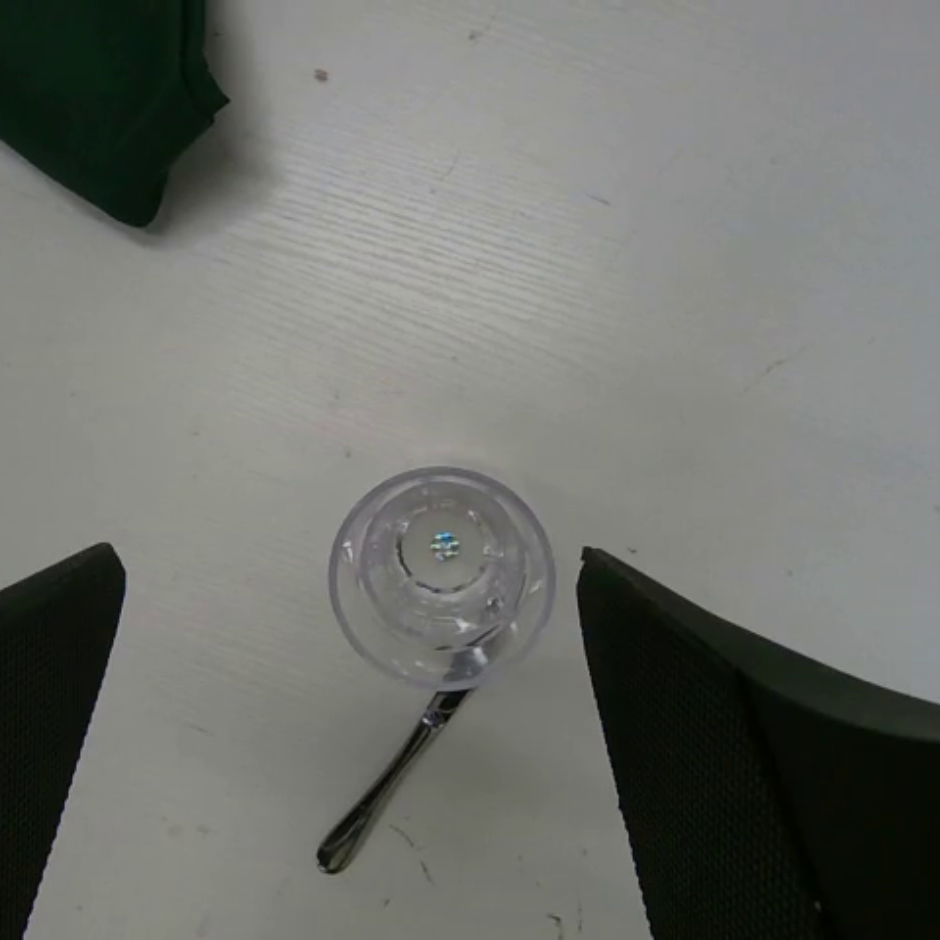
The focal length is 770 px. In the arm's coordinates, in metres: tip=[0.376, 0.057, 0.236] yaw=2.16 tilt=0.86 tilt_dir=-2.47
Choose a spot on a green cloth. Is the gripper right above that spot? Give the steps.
Green cloth: at (98, 89)
Where the gripper would land: (409, 502)
Error right in the picture ≈ -0.145 m
Error up in the picture ≈ 0.191 m
Picture right, in the arm's axes = (cos(yaw), sin(yaw)) = (cos(2.16), sin(2.16)) = (-0.556, 0.831)
Picture up, in the arm's axes = (-sin(yaw), cos(yaw)) = (-0.831, -0.556)
Move = error right * picture right + error up * picture up = -0.145 * (-0.556, 0.831) + 0.191 * (-0.831, -0.556) = (-0.078, -0.227) m
New position = tip + move = (0.376, 0.057) + (-0.078, -0.227) = (0.298, -0.170) m
Length of the move = sqrt((-0.078)^2 + (-0.227)^2) = 0.240 m
Lined up (within 0.02 m)? 0.240 >= 0.02, so no
